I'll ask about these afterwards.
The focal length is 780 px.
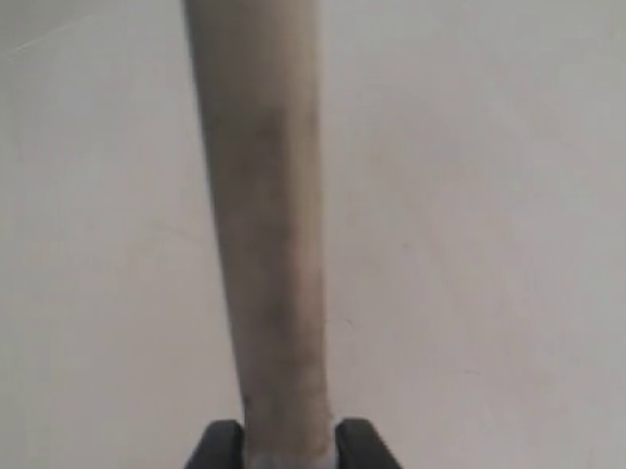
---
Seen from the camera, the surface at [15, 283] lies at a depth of four hundred thirty millimetres.
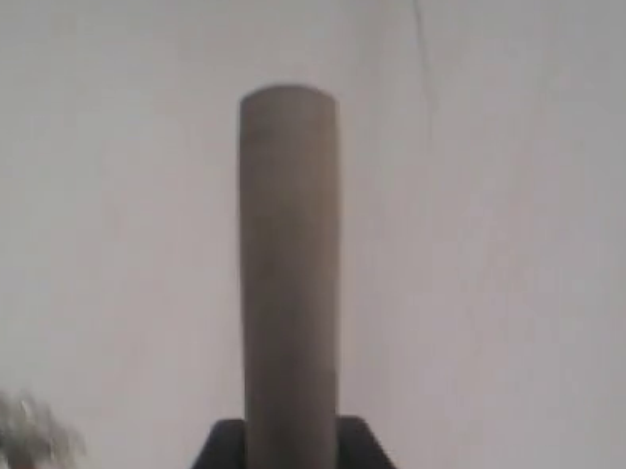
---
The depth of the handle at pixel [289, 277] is eighty-two millimetres.
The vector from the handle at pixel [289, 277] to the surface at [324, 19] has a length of two hundred fifty-two millimetres.
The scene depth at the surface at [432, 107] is three hundred forty-one millimetres.
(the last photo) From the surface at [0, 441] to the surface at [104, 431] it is thirty-two millimetres.
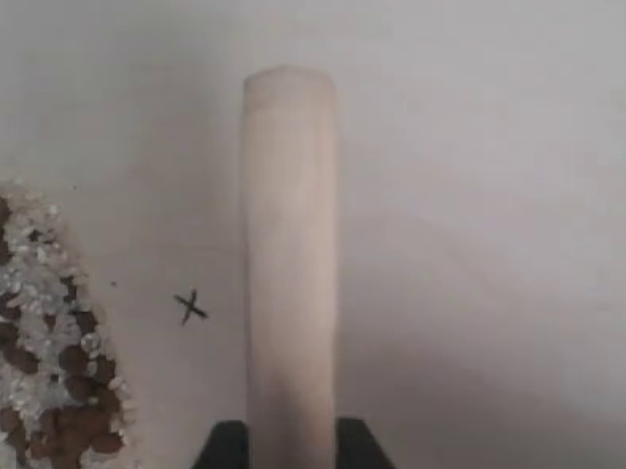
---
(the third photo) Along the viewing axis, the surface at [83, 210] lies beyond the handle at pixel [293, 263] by one hundred eighteen millimetres.
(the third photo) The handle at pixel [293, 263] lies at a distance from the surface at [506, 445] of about seventy-one millimetres.
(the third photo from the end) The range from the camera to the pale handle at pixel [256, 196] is seventy-six millimetres.
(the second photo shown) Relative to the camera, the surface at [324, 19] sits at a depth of three hundred eighteen millimetres.
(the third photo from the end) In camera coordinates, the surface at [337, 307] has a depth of three hundred forty-five millimetres.
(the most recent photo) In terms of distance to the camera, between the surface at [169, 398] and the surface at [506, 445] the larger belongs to the surface at [169, 398].
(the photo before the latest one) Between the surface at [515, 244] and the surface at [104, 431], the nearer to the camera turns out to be the surface at [104, 431].
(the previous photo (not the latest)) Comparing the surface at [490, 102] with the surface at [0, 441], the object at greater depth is the surface at [490, 102].
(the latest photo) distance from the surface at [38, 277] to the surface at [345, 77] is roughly one hundred nineteen millimetres
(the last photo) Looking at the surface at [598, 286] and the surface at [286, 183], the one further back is the surface at [598, 286].
